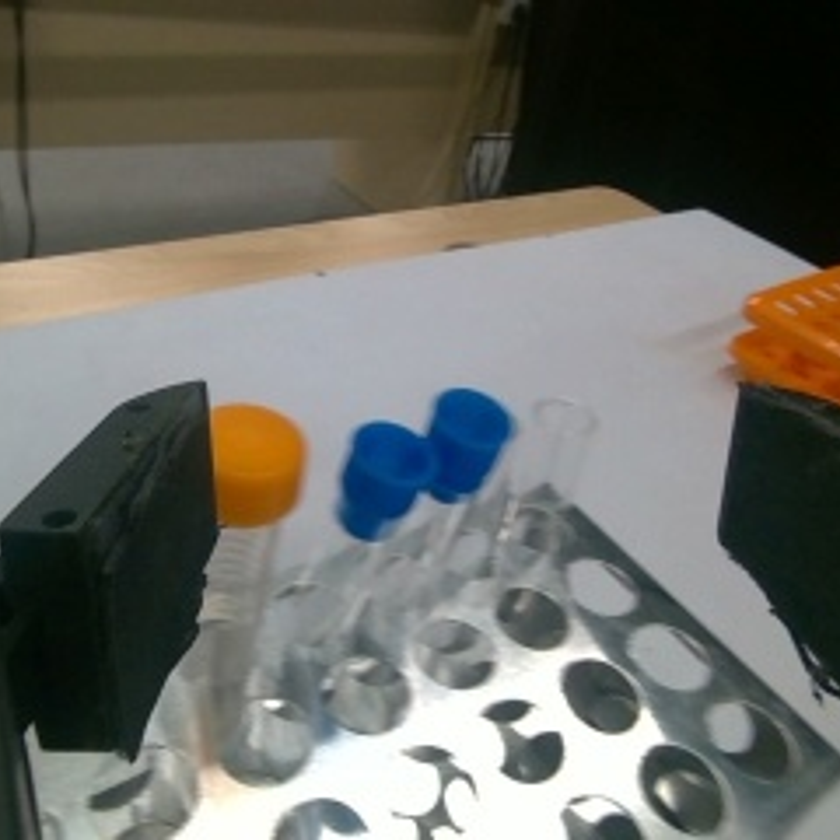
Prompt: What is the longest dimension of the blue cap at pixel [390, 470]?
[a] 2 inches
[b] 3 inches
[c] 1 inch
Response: c

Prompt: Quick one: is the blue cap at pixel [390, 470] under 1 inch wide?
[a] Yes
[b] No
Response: a

